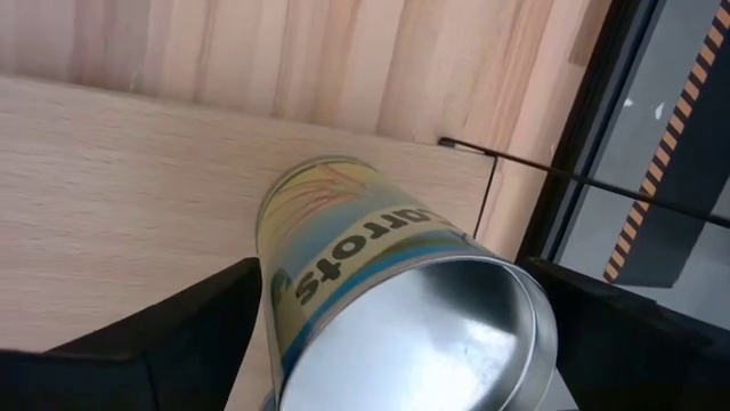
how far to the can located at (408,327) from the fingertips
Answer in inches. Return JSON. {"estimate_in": 0.7}
